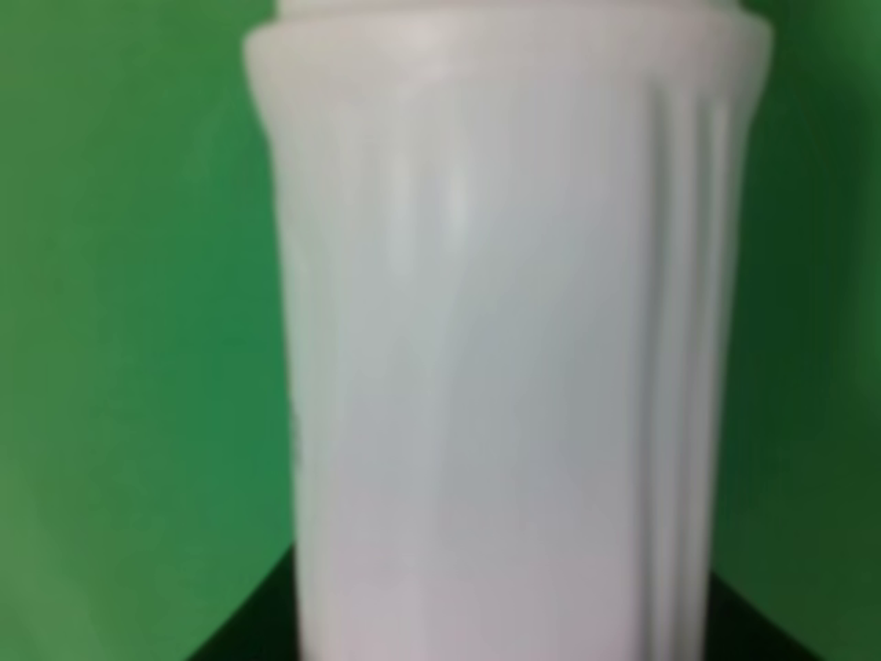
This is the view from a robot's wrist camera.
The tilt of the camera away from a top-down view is 19 deg.
